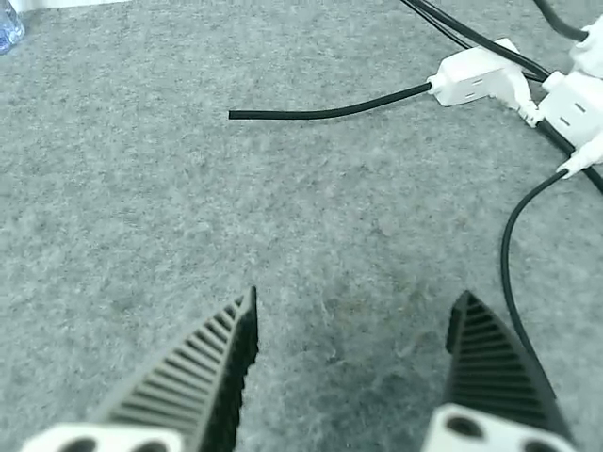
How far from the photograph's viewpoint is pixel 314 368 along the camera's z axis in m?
0.184

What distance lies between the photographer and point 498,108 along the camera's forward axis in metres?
0.239

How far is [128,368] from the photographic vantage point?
0.595 ft

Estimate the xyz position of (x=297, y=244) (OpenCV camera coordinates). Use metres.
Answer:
(0.001, 0.011, 0.204)

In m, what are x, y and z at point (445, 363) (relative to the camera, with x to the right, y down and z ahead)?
(0.065, 0.061, 0.187)

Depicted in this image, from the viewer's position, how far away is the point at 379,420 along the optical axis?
177 millimetres

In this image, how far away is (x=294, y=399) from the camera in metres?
0.179

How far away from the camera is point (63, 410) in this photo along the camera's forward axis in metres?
0.174

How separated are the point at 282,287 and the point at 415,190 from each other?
8.4 centimetres

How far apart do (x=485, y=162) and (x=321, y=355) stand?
132 millimetres

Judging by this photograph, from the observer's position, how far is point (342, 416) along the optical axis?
177 mm

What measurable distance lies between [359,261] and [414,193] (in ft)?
0.153

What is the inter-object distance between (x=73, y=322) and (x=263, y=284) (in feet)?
0.277

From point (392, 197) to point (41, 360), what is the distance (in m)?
0.175

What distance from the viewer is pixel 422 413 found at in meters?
0.178

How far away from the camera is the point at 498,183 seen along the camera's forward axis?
0.221 meters

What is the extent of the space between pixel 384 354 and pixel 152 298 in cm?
10.7

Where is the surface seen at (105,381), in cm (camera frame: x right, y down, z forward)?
(-7.9, 6.7, 17.9)
